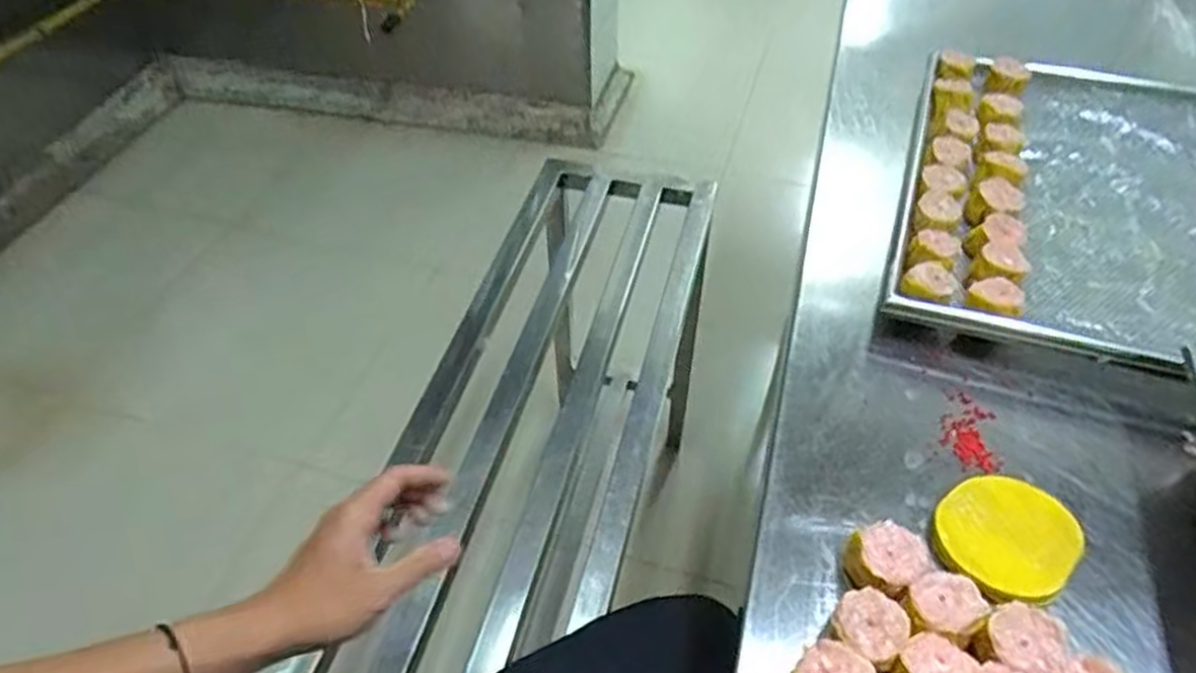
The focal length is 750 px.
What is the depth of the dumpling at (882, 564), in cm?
42.7
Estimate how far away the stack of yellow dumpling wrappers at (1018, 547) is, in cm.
44.5
